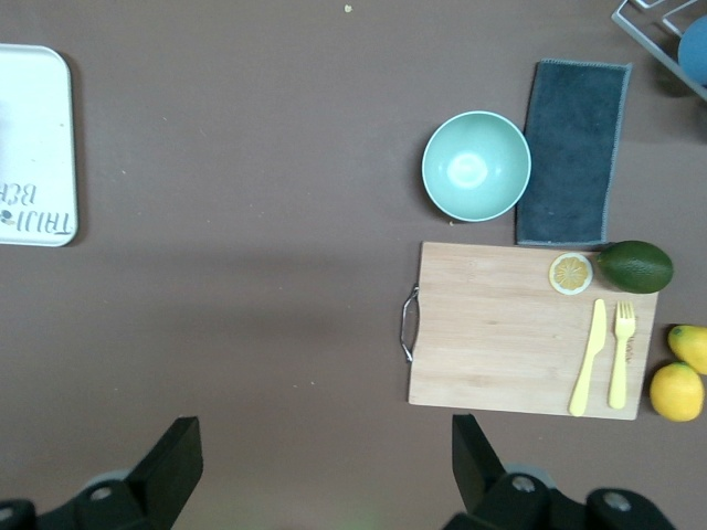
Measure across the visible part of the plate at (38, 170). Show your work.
Actual span ≈ 26.8 cm
Edge pixels: (38, 46), (38, 245)
Apparent span = 245 - 46 = 199 px
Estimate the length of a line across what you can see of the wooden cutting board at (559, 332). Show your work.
Actual span ≈ 32.4 cm
Edge pixels: (418, 322), (648, 339)
Apparent span = √((648 - 418)² + (339 - 322)²) = 231 px
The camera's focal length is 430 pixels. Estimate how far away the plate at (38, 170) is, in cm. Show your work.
Distance from the camera = focal length × actual span / apparent span = 430 × 26.8 / 199 = 57.9 cm
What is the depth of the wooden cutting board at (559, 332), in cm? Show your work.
Distance from the camera = focal length × actual span / apparent span = 430 × 32.4 / 231 = 60.3 cm
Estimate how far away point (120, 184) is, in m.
0.594
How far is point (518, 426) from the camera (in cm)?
62.5
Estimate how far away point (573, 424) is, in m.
0.622
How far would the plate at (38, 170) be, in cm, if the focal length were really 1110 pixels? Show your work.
Distance from the camera = focal length × actual span / apparent span = 1110 × 26.8 / 199 = 149.5 cm
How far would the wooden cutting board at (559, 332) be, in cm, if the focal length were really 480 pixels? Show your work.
Distance from the camera = focal length × actual span / apparent span = 480 × 32.4 / 231 = 67.3 cm
